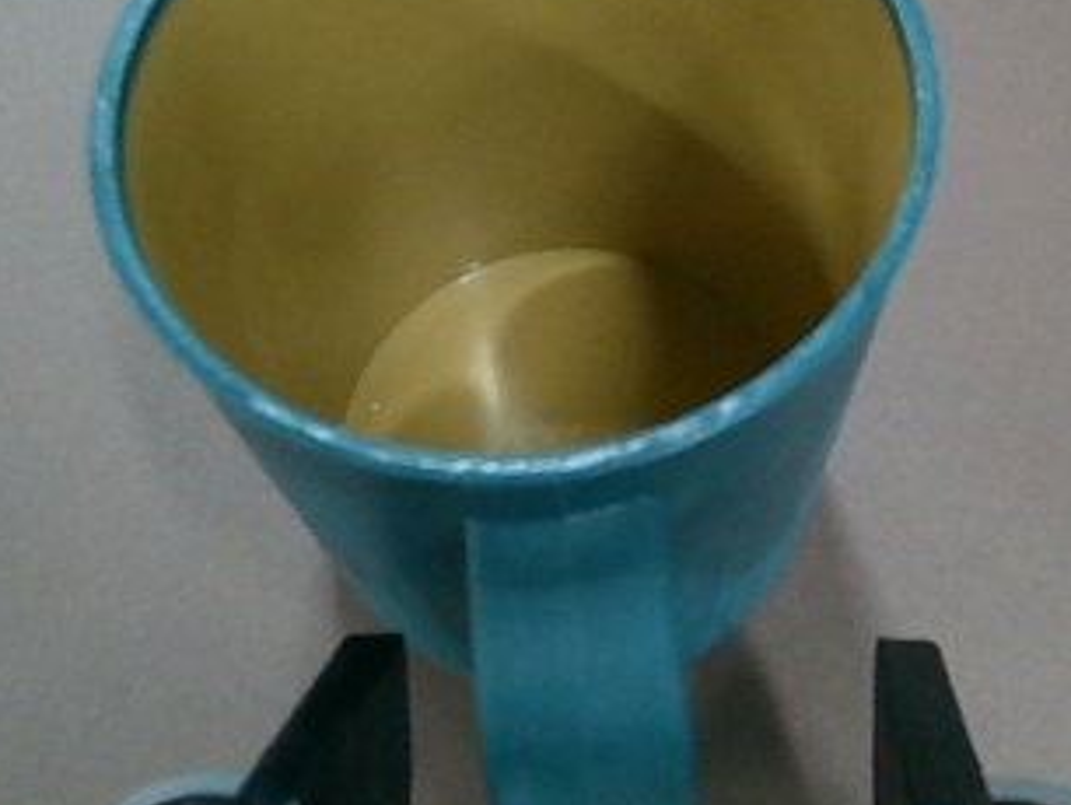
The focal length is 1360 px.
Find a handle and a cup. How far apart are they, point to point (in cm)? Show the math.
Handle: pixel (575, 638), depth: about 11.6 cm
Cup: pixel (512, 141), depth: about 20.2 cm
Difference in the image plane: about 5.2 cm
Depth difference = 20.2 - 11.6 = 8.6 cm
Straight-line distance = sqrt(difference in the image plane^2 + depth difference^2) = sqrt(5.2^2 + 8.6^2) = 10.0 cm
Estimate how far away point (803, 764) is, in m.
0.19
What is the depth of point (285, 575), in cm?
20.4
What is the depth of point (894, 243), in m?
0.12
